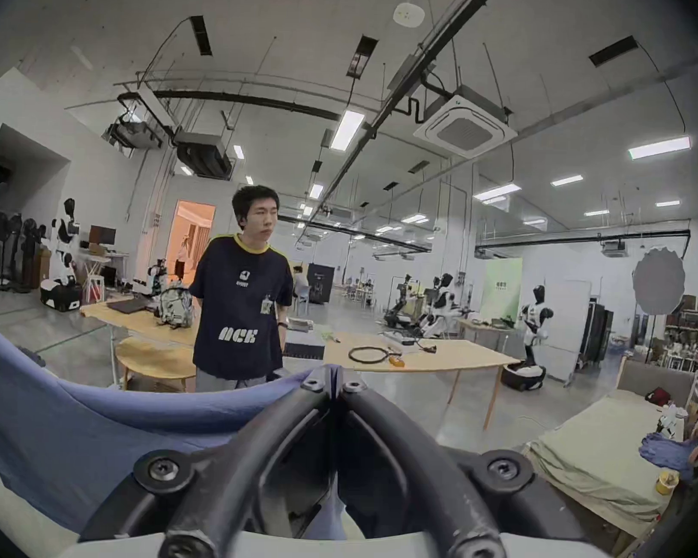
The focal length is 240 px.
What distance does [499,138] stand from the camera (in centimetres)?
237.7

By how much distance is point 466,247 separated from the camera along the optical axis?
622.4 cm

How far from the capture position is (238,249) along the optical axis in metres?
1.009

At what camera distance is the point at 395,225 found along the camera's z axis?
7.674m

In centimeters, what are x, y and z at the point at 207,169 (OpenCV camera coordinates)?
(-332.6, -256.5, 472.3)

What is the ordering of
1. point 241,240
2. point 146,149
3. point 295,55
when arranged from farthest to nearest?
1. point 146,149
2. point 295,55
3. point 241,240

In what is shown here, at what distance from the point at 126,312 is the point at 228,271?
3.042 feet

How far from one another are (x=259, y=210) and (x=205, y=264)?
0.353 m

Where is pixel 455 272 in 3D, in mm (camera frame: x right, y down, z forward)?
(2846, -146, 6151)

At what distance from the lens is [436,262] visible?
6398 mm

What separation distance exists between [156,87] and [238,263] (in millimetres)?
5436

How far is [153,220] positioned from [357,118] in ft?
17.061

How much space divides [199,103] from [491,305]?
26.862ft

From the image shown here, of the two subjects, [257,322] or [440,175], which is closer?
[257,322]

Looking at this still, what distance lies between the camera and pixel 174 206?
4906mm

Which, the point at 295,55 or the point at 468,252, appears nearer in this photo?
the point at 295,55

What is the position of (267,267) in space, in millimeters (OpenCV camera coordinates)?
(-376, -49, 1078)

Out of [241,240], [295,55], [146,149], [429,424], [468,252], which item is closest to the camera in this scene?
[241,240]

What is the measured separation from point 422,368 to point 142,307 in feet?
6.357

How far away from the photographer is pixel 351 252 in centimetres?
782.5

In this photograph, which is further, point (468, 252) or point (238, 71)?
point (468, 252)

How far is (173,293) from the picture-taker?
1247mm

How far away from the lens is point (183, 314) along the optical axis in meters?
1.241
